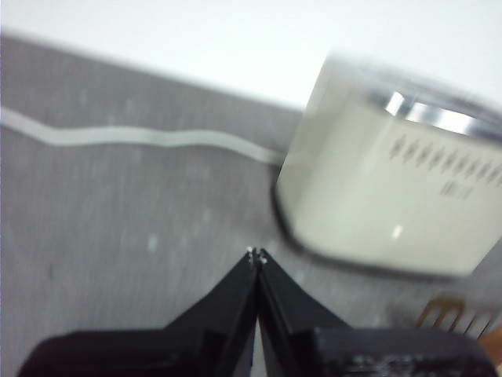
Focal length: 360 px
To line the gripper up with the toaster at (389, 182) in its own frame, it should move 12.0 cm right and 3.6 cm down.
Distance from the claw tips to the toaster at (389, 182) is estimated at 22.7 cm.
